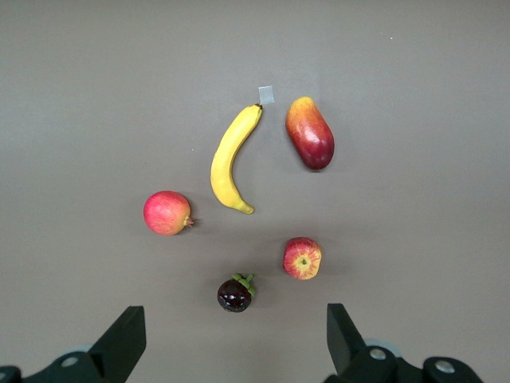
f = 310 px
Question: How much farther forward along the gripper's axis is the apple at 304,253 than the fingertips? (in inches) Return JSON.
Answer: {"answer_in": 13.3}

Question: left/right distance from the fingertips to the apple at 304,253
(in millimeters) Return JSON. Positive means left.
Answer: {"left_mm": -86}

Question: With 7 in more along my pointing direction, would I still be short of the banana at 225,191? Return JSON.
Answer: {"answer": true}

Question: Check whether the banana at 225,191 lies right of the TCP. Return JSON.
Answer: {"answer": false}

